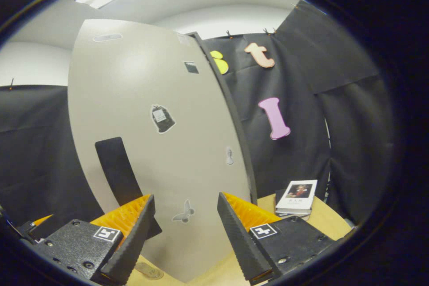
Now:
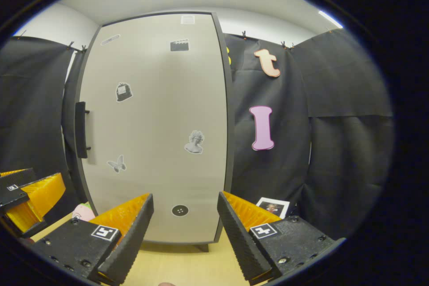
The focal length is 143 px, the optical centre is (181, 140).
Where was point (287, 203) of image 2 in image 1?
[315, 181]
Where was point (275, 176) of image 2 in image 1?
[300, 158]
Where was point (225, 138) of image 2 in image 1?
[241, 144]
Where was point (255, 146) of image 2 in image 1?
[273, 136]
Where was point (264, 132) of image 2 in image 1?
[277, 121]
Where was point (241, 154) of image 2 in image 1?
[263, 146]
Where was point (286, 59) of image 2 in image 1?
[274, 46]
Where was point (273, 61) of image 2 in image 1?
[264, 52]
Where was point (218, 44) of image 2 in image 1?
[212, 69]
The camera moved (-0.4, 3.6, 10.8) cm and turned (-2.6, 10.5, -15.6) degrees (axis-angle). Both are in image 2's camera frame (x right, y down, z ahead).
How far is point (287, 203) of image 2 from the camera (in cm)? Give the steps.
Same point in image 1: (315, 181)
Lens distortion: too large to triangulate
Depth ≈ 48.2 cm
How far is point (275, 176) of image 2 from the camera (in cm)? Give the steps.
Same point in image 1: (300, 158)
Lens distortion: too large to triangulate
Depth ≈ 78.9 cm
